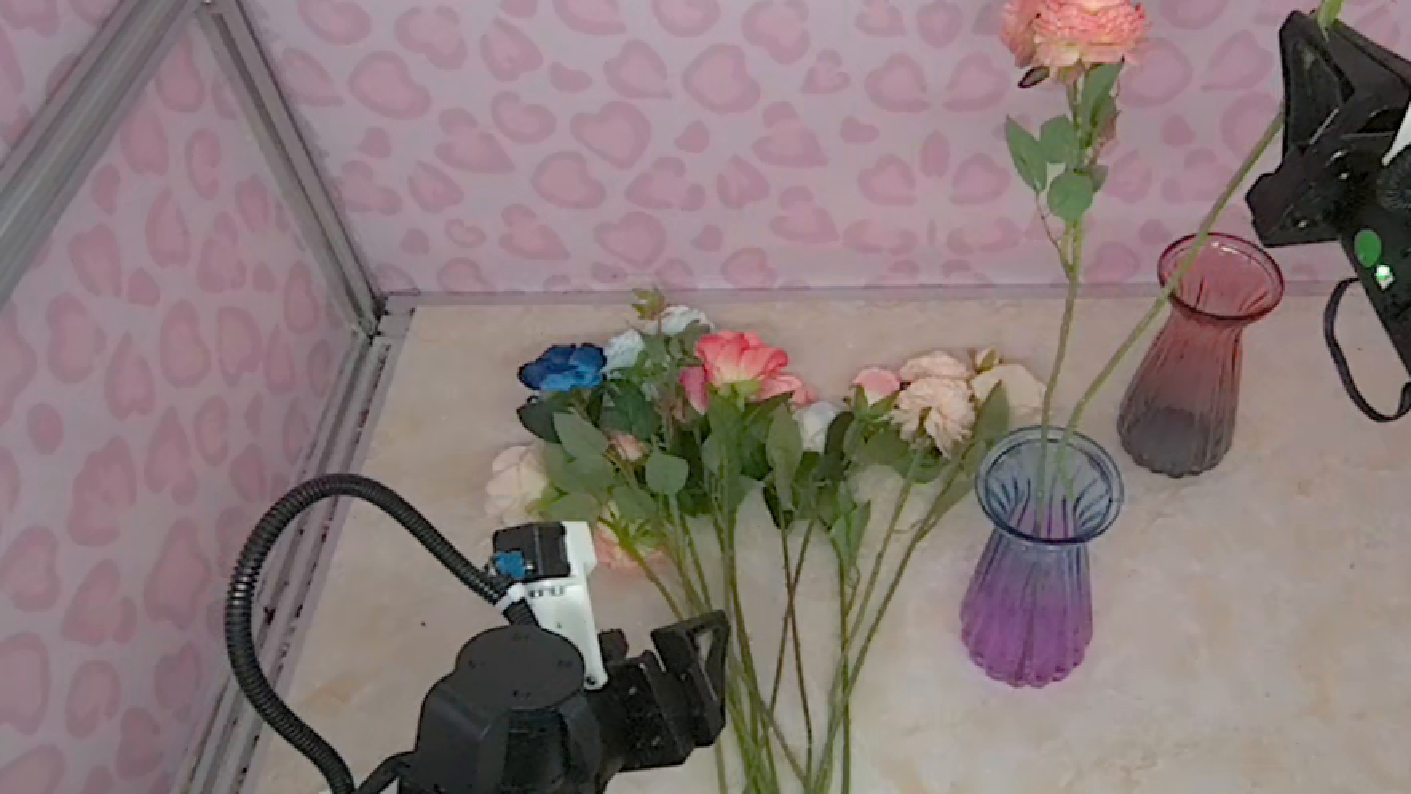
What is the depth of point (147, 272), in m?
0.94
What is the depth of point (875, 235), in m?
1.22
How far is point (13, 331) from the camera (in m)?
0.80
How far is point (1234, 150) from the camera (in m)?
1.14
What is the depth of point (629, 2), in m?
1.02
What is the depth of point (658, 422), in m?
1.07
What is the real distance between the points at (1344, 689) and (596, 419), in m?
0.66
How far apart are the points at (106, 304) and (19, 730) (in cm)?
30.3
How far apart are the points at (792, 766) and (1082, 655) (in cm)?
24.4
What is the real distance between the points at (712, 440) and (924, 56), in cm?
38.9
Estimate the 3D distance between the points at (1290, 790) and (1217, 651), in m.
0.12
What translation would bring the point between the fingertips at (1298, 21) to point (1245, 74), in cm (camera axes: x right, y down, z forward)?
-2.2, 2.3, 0.5
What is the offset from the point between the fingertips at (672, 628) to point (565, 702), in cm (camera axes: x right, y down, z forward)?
-1.1, -0.9, -21.3
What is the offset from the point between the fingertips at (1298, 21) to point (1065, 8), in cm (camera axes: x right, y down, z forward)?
-7.5, -7.0, 19.8
